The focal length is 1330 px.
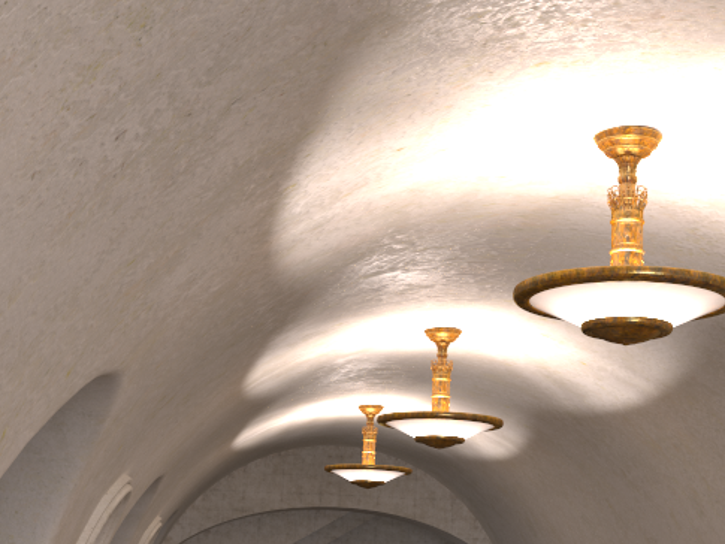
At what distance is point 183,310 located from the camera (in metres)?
5.98

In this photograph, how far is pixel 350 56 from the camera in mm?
4146

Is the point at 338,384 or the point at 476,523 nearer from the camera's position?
the point at 338,384

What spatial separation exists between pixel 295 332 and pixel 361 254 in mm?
1878

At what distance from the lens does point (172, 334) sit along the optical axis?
626 cm

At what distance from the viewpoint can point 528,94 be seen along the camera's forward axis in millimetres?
5330

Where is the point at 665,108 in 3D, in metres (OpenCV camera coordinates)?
(1.29, -0.70, 5.62)

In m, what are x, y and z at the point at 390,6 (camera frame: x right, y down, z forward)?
(0.09, -0.77, 3.90)

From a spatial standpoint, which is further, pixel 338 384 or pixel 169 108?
pixel 338 384

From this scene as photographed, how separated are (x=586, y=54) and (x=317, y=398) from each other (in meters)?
9.40

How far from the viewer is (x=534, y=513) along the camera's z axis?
1653cm

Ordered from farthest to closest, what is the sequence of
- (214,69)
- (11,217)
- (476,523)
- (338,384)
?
(476,523) > (338,384) > (214,69) > (11,217)

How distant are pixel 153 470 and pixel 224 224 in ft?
18.6

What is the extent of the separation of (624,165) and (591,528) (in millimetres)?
9397

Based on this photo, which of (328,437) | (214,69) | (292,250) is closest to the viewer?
(214,69)

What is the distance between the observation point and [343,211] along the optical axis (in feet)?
20.4

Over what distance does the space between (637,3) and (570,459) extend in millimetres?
9606

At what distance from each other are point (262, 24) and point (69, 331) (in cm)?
145

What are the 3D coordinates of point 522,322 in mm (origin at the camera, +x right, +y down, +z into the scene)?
(1218, 381, 10028)

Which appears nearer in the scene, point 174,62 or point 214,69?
point 174,62

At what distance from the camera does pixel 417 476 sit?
1993 cm

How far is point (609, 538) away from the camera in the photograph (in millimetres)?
14116

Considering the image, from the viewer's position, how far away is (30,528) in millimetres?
6861
